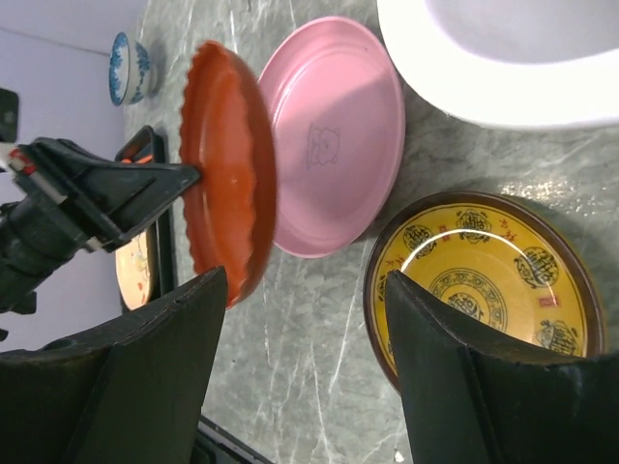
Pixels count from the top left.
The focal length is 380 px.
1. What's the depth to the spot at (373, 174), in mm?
Approximately 299 millimeters.
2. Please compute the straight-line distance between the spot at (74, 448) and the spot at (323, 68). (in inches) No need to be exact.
Approximately 13 inches.
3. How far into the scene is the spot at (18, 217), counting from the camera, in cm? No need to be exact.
Approximately 29 centimeters.
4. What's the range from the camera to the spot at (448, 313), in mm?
Approximately 96 millimeters.
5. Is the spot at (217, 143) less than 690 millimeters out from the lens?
Yep.
